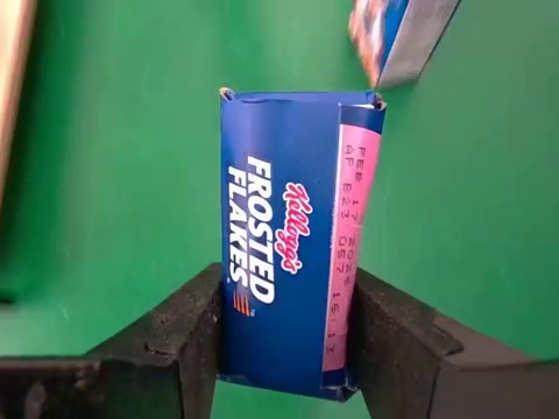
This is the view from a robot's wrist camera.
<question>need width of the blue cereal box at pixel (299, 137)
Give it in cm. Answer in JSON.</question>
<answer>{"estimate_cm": 3.1}</answer>
